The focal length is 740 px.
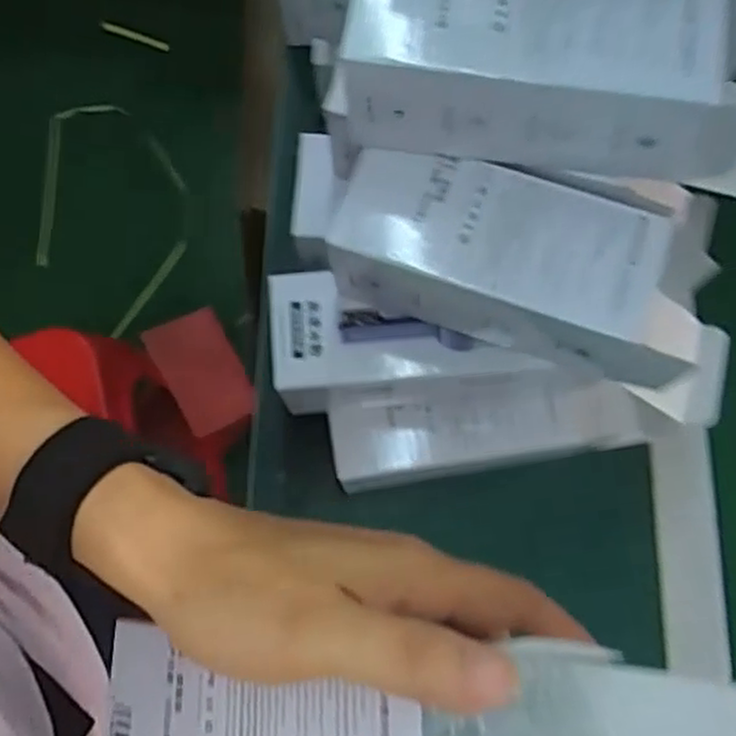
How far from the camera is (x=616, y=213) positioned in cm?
37.0

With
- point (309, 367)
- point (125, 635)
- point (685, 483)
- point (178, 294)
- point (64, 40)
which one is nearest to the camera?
point (125, 635)

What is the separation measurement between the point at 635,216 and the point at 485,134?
8.6 centimetres

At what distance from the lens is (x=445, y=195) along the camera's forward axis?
378 millimetres

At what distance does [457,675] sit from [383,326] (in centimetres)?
26.2

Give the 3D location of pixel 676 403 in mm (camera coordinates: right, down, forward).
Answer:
(184, 21, 443)

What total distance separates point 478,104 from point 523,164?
5.1cm

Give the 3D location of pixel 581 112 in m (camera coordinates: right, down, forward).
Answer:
(0.094, -0.113, 0.329)

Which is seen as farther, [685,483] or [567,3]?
[685,483]

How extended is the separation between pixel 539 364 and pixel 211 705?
9.91 inches

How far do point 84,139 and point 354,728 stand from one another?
5.144ft

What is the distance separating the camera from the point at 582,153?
1.176 ft

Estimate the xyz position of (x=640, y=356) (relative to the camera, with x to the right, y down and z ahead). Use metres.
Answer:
(0.135, -0.006, 0.368)

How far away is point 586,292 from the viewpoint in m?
0.355

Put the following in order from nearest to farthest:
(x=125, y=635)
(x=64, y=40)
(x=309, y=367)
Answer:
(x=125, y=635)
(x=309, y=367)
(x=64, y=40)

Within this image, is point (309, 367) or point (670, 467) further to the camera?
point (670, 467)

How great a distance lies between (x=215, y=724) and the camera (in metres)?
0.265

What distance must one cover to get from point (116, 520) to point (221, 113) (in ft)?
4.591

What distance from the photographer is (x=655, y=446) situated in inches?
21.05

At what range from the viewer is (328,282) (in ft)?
1.459

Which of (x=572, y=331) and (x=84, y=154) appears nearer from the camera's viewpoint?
(x=572, y=331)

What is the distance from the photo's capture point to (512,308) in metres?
0.364

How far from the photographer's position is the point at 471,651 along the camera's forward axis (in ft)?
0.653
